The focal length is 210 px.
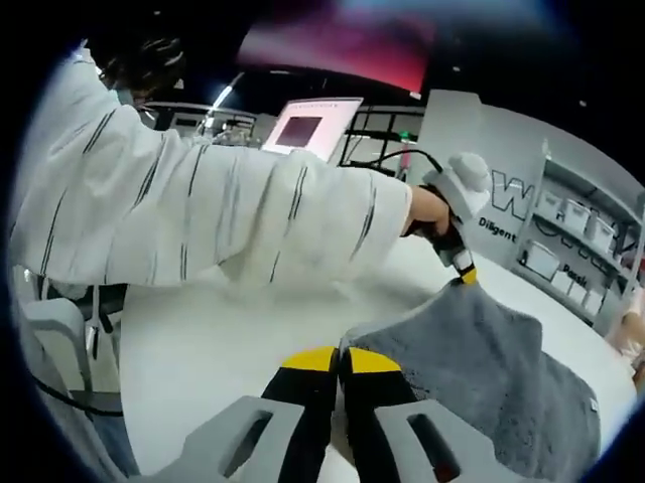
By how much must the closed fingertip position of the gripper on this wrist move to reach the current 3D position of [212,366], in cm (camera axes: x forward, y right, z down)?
(0.2, -10.7, 3.8)

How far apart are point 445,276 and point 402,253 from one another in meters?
0.132

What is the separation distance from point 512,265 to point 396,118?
10.857ft

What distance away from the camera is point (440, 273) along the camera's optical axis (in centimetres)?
47.5

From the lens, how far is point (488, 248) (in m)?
2.096

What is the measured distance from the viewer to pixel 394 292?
327 millimetres

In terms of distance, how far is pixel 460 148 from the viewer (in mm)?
2202

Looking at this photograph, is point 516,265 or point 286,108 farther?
point 516,265

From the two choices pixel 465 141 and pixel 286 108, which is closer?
pixel 286 108

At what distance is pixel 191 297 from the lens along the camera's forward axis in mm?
191

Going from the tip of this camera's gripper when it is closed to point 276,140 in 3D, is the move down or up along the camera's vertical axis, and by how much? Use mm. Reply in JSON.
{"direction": "up", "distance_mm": 452}

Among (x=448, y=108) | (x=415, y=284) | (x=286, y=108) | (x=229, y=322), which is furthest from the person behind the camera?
(x=448, y=108)

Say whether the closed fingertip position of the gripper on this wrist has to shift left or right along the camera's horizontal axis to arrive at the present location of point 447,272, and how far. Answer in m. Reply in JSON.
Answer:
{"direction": "right", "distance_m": 0.289}

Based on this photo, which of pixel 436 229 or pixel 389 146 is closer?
pixel 436 229

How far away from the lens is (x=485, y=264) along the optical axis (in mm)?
744

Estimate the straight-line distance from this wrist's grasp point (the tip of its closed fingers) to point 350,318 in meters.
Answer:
0.116

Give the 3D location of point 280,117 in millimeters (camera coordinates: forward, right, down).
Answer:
(701, -207, -518)

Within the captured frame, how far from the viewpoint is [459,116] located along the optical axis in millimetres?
2100

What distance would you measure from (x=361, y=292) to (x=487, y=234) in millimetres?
2586

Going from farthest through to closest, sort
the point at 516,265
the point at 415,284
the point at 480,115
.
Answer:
the point at 480,115 > the point at 516,265 > the point at 415,284

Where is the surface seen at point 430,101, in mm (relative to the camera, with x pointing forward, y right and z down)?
(2308, 1419, -2162)

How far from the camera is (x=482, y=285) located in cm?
47.9

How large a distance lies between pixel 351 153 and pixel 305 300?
15.032ft

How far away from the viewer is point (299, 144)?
609 millimetres

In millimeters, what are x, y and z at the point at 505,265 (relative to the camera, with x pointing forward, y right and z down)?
(1640, 1745, 164)

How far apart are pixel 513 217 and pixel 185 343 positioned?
2.855m

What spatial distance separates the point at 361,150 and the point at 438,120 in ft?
6.593
